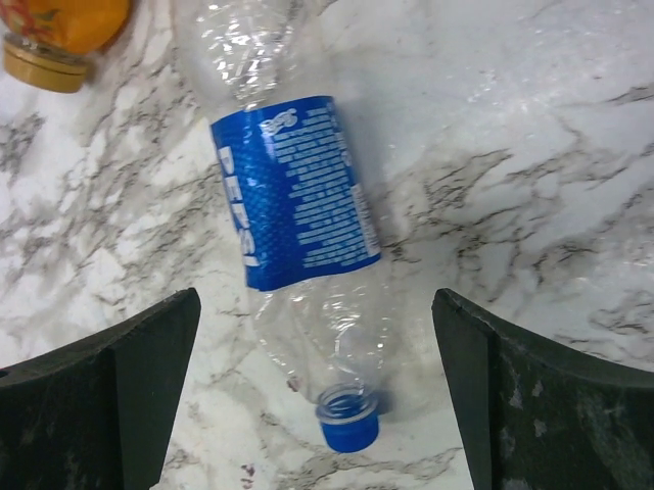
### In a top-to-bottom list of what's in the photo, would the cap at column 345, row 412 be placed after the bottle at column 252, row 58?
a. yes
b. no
a

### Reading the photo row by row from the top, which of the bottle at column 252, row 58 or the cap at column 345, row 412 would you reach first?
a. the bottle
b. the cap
a

